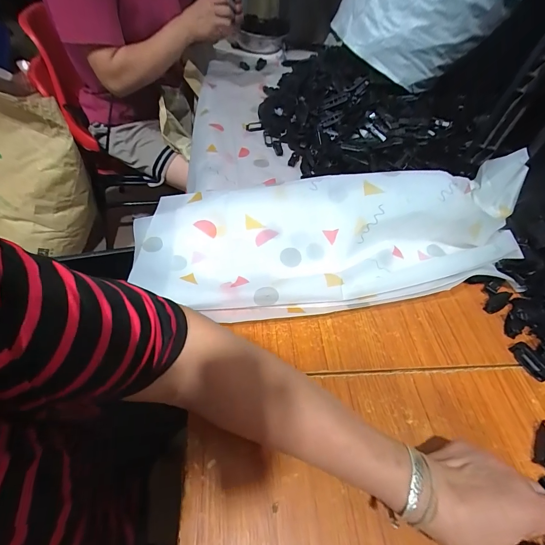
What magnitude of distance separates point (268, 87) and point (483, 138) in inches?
20.74

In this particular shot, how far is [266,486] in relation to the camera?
0.30 metres

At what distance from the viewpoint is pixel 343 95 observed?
2.109 ft

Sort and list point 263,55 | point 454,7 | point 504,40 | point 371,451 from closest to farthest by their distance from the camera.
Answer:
point 371,451
point 454,7
point 504,40
point 263,55

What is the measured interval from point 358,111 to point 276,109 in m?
0.20

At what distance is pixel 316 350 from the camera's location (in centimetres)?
39.5

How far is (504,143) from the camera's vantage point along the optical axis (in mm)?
599

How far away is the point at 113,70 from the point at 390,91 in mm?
581

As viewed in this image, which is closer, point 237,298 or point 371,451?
point 371,451

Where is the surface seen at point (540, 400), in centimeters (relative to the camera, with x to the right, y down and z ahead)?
(31.7, 15.2, 37.3)

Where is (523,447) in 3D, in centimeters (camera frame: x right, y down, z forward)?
(26.9, 18.9, 33.9)

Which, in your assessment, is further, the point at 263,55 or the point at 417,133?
the point at 263,55

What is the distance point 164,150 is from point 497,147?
74.7cm

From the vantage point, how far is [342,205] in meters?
0.48

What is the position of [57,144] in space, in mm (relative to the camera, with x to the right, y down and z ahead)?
(-536, -319, 786)

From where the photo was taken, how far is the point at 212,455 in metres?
0.31

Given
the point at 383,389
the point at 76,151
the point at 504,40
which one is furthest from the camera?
the point at 76,151

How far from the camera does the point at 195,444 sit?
0.32 metres

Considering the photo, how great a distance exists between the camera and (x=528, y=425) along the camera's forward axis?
0.35 m

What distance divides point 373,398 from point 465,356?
14.1 cm

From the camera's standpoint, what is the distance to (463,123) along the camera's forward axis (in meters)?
0.68

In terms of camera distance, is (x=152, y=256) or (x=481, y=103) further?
(x=481, y=103)

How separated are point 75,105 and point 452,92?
39.17 inches
